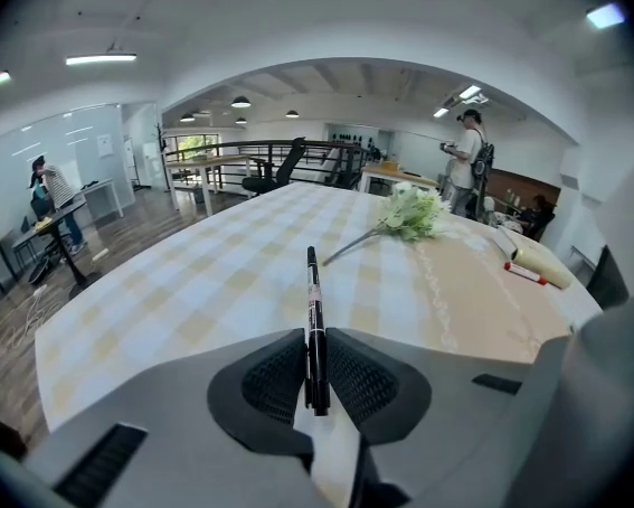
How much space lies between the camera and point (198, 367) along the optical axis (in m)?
0.118

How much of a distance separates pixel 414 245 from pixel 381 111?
5.293 m

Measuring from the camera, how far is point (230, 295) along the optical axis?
0.601ft

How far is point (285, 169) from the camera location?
207.3 centimetres

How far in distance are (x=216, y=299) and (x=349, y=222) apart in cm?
31.0

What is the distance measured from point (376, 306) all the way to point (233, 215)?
1.191ft

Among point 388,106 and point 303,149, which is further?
point 388,106

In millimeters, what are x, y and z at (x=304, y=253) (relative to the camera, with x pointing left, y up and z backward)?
(19, 1, -266)

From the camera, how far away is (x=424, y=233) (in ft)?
1.078

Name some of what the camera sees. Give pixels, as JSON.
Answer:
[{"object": "black pen", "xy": [313, 289]}]

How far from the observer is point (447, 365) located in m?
0.131

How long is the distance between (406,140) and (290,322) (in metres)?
5.475

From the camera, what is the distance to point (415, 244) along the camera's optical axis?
0.319 m

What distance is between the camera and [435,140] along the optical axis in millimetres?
3658

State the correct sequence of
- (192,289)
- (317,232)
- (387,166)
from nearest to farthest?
(192,289)
(317,232)
(387,166)

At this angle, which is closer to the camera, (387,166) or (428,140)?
(387,166)

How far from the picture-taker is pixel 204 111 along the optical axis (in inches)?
125.93

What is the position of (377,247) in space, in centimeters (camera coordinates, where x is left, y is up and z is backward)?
(-10.9, 1.1, -29.7)
